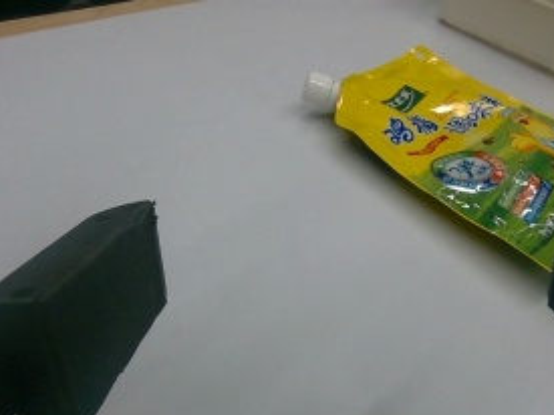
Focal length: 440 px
Any idea how wide the white cap at 321,95 is?
About 2.1 centimetres.
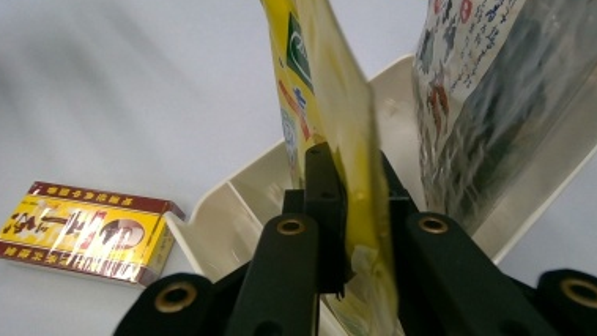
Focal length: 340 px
Any idea how wide the box at 88,232 is?
About 6.2 centimetres.
